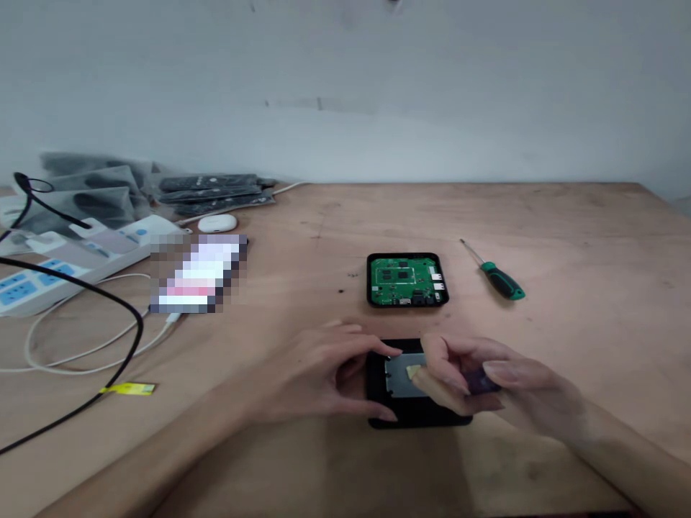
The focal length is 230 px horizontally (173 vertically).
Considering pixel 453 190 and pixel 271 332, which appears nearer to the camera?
pixel 271 332

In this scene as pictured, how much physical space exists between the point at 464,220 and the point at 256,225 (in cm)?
38.8

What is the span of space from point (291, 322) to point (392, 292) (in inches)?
5.71

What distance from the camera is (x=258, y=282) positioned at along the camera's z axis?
0.366 meters

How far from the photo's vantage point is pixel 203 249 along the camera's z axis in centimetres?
38.5

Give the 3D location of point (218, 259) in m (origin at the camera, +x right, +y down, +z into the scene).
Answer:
(-0.199, 0.002, 0.399)

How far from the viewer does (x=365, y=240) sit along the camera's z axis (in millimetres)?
392

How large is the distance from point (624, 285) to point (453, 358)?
354 millimetres

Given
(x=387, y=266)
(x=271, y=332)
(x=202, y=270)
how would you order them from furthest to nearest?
1. (x=202, y=270)
2. (x=387, y=266)
3. (x=271, y=332)

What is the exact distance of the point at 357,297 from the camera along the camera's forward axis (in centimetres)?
32.2

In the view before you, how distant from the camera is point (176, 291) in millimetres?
364

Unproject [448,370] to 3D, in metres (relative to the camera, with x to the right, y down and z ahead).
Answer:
(0.069, 0.099, 0.142)

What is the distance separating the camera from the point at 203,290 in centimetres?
38.3

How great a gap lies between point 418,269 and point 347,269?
0.111 metres

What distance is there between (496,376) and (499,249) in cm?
31.0

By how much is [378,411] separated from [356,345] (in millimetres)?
84

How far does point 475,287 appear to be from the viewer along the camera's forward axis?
31.1cm

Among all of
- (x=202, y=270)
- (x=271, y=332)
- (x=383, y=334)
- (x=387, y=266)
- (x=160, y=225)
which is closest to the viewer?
(x=383, y=334)

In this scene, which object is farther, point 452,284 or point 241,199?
point 241,199

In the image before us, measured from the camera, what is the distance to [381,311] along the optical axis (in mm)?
302

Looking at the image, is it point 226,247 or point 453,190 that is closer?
point 226,247

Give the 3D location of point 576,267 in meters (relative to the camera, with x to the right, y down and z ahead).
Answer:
(0.371, 0.018, 0.311)

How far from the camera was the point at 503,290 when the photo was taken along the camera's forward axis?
0.287 m
